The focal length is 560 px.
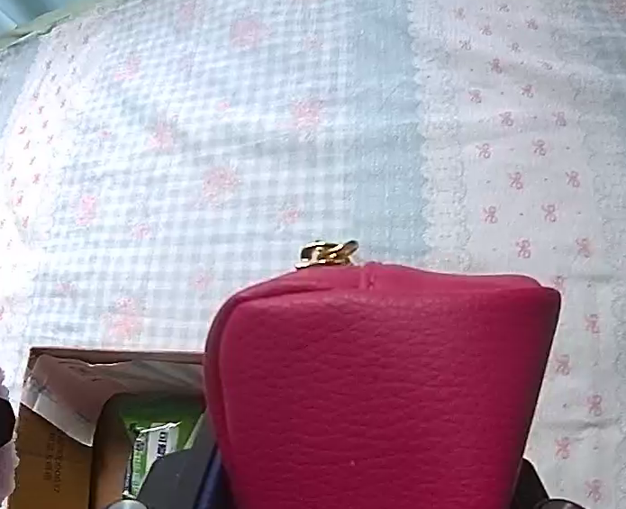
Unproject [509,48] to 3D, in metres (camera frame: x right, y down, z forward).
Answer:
(0.189, -0.202, 0.489)

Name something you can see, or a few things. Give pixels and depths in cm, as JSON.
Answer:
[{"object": "magenta zip pouch", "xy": [382, 465], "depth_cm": 7.9}]

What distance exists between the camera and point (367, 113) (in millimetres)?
514

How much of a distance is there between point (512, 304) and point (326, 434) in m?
0.034

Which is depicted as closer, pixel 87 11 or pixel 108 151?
pixel 108 151

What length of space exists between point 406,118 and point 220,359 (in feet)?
1.456

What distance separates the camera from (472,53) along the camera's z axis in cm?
49.8

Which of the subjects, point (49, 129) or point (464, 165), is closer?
point (464, 165)

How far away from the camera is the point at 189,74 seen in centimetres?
62.3

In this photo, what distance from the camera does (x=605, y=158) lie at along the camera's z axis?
16.34 inches

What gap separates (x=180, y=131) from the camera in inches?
23.10

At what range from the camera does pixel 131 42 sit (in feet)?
2.282

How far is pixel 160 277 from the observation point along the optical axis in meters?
0.515

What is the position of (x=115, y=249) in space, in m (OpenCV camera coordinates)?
(-0.205, -0.006, 0.550)

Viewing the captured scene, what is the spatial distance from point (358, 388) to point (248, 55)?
582mm

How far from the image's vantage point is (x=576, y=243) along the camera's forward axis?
397 millimetres

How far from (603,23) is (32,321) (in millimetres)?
675

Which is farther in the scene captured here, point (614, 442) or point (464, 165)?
point (464, 165)
